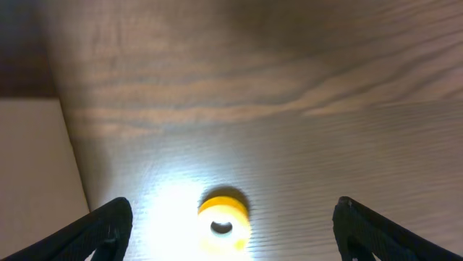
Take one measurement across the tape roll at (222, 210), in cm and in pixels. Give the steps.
Real size ≈ 5.0 cm
Opposite edges: (198, 225), (249, 225)
Size in pixels = 249 - 198 = 51 px
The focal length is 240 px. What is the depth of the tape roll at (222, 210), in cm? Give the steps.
Depth = focal length × real size / size in pixels = 240 × 5.0 / 51 = 23.5 cm
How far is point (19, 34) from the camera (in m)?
0.220
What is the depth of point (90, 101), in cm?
22.8
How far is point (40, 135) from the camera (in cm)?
19.7
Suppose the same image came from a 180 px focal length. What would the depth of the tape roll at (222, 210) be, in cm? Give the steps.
Depth = focal length × real size / size in pixels = 180 × 5.0 / 51 = 17.6 cm
